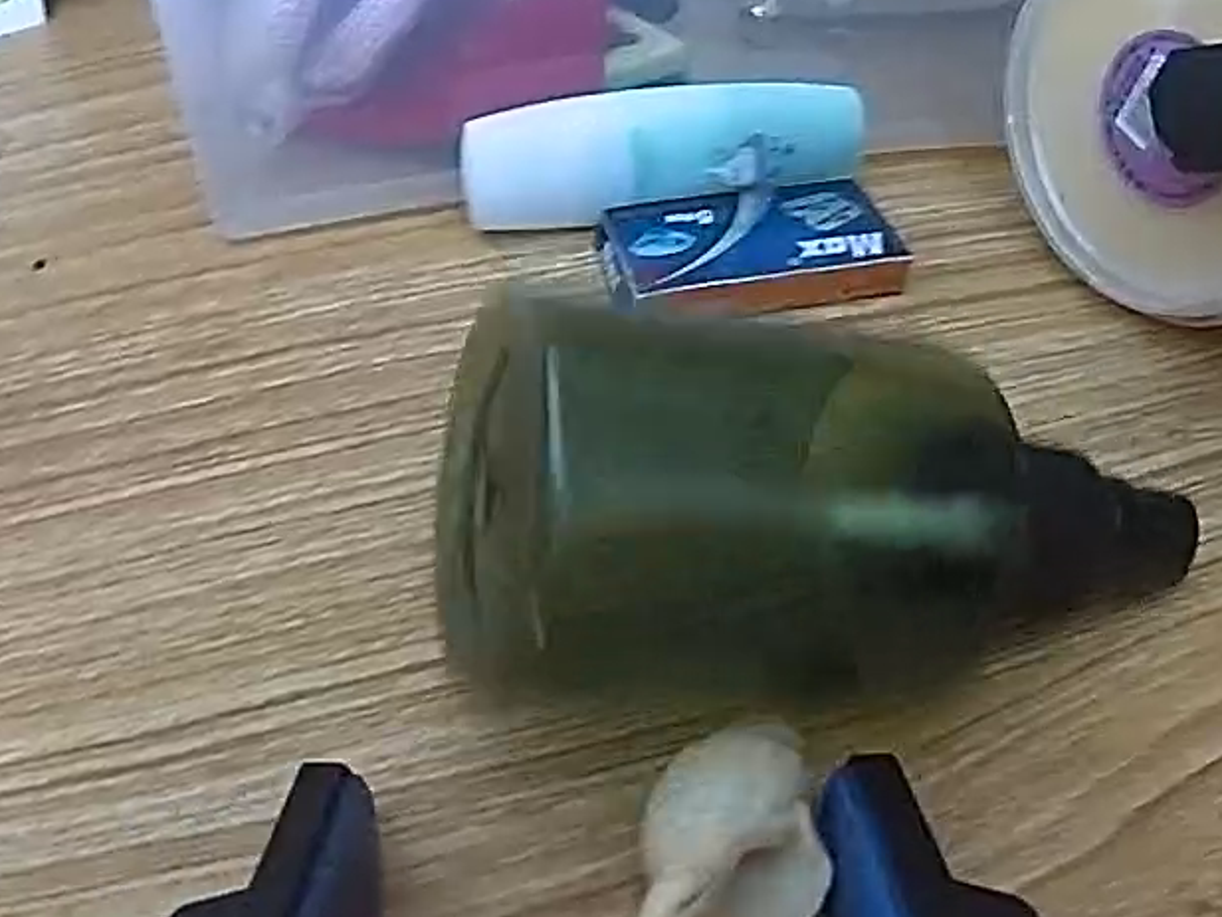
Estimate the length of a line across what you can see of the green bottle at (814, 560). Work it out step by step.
Real span: about 3.8 cm
Opposite edges: (812, 704), (819, 325)
Span in pixels = sqrt((819 - 812)^2 + (704 - 325)^2) = 379 px
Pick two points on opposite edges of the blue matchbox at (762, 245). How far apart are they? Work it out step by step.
Real span: about 5.1 cm
Opposite edges: (598, 260), (898, 233)
Span in pixels = sqrt((898 - 598)^2 + (260 - 233)^2) = 301 px
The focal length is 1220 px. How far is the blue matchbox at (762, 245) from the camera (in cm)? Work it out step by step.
Depth = focal length * real span / span in pixels = 1220 * 5.1 / 301 = 20.7 cm
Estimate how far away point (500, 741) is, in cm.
13.8
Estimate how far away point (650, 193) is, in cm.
20.5
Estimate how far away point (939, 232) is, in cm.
21.3
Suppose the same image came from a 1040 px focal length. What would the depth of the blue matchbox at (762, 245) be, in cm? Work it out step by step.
Depth = focal length * real span / span in pixels = 1040 * 5.1 / 301 = 17.6 cm
